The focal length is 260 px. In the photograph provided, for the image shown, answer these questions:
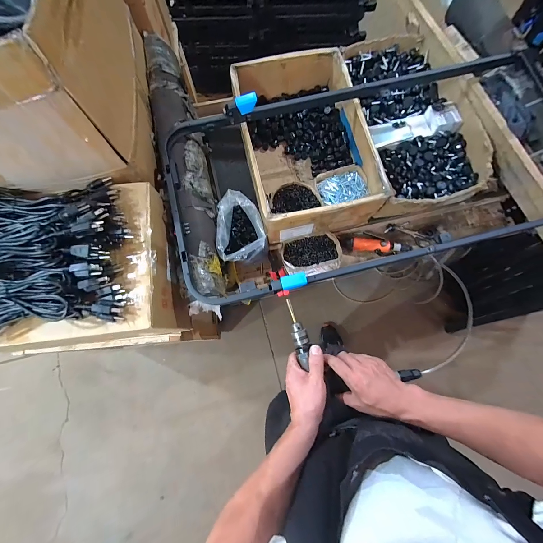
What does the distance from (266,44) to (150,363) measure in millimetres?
1765

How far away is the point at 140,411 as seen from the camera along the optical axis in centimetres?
136.8

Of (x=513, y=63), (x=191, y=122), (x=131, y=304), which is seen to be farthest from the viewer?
(x=513, y=63)

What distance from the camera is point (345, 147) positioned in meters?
0.870

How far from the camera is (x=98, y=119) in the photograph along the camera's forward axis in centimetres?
50.3

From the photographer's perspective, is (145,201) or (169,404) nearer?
(145,201)

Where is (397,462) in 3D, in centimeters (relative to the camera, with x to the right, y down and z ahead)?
(14.6, 22.1, 30.5)

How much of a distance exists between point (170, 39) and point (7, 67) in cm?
87.7

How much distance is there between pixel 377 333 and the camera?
151.2cm

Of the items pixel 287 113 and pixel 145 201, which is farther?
pixel 287 113

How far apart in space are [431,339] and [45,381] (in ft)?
6.686

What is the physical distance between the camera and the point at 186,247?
635 millimetres

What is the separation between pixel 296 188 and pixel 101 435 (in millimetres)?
1544

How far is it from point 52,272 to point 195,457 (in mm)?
1252

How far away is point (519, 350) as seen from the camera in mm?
1258

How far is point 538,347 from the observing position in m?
1.218

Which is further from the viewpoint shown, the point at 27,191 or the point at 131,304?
the point at 27,191

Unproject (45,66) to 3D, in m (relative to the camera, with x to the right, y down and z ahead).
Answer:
(-0.336, -0.304, 0.392)

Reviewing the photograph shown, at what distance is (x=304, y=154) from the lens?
91.0 centimetres

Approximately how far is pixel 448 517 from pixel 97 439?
1.636 m

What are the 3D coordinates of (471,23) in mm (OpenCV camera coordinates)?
(665, -826, 879)

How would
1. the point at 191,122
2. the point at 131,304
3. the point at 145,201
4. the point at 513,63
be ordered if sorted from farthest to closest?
the point at 513,63
the point at 191,122
the point at 145,201
the point at 131,304

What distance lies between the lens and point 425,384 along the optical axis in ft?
4.757
